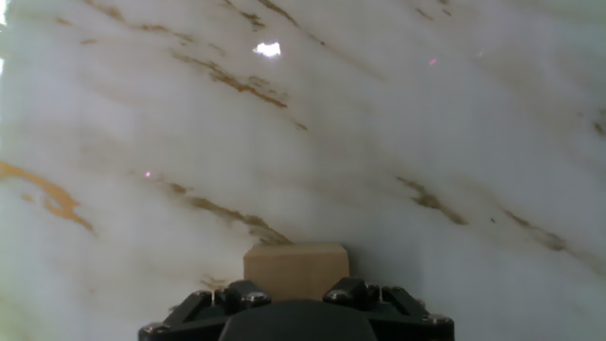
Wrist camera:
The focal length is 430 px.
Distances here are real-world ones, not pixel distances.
Measured point to point, pixel [221, 212] and pixel [434, 218] are 0.147 meters apart.
Measured from the camera, pixel [555, 249] is 0.295 meters away.
The distance from pixel [555, 249] to pixel [372, 210] is 0.127 meters.
The distance separating pixel [583, 85] and pixel [218, 40] is roughly 0.261 meters.
